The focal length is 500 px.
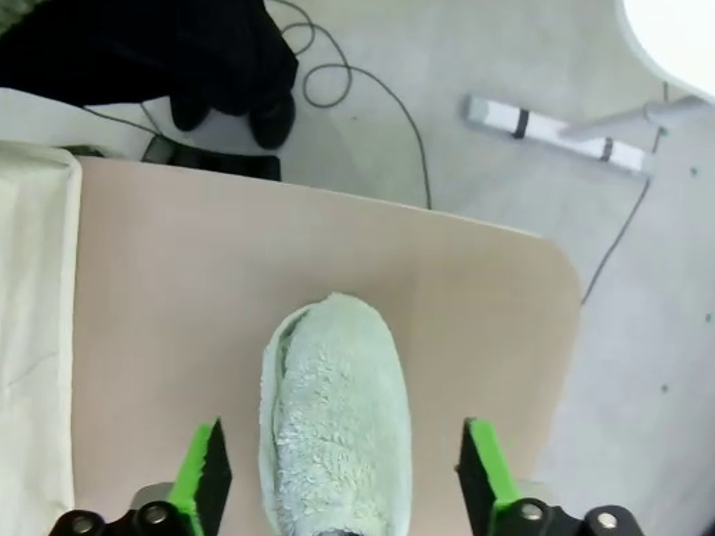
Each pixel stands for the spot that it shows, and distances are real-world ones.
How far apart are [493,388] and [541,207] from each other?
99.1cm

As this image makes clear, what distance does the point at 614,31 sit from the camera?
3.644 feet

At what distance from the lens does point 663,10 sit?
271mm

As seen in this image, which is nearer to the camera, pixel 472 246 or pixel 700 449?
pixel 472 246

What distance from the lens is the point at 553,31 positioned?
112.3cm

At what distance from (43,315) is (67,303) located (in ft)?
0.084

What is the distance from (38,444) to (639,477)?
1.566 meters

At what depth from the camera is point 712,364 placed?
1225 mm

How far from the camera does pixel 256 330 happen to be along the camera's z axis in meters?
0.295

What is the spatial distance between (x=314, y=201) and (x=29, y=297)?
0.581 feet

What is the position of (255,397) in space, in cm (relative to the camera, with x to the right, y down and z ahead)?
(-6.4, 8.0, 30.2)

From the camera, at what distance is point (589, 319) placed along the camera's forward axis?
1.217 metres

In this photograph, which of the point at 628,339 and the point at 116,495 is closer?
the point at 116,495

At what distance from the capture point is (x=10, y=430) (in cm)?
23.6

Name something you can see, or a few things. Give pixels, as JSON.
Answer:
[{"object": "towel", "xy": [335, 449]}]

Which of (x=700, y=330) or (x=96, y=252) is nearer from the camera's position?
(x=96, y=252)

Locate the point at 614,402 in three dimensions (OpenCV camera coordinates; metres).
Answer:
(0.724, 0.365, 1.246)

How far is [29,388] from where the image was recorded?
25.5cm
